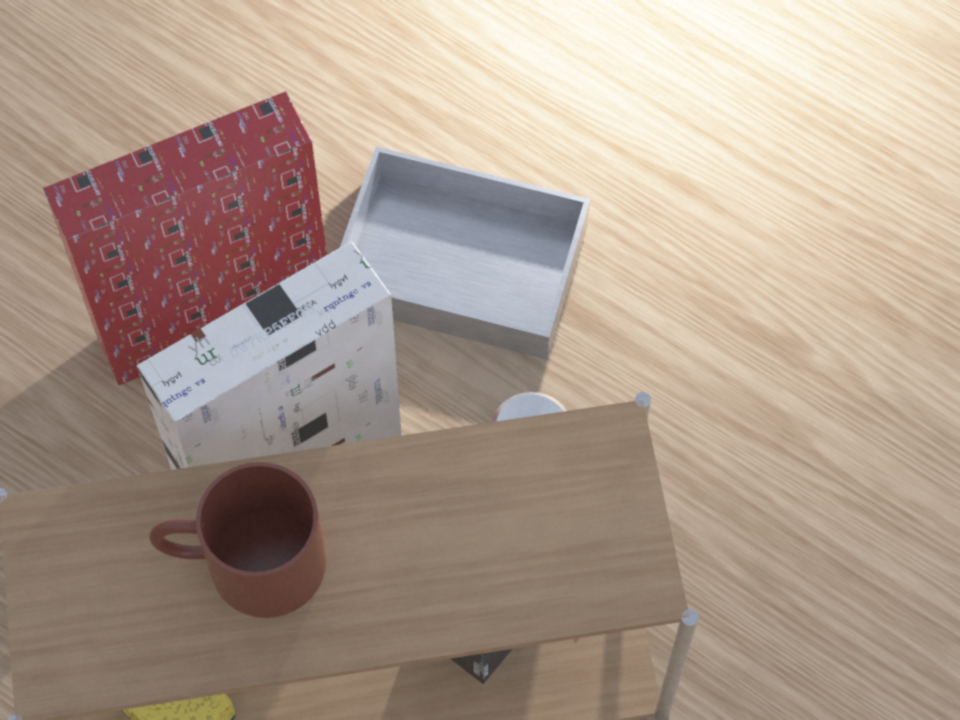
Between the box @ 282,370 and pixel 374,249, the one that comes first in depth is the box @ 282,370.
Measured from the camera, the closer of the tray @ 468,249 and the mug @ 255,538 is the mug.
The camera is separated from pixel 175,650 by 1.50 m.
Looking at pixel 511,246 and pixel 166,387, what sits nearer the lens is pixel 166,387.
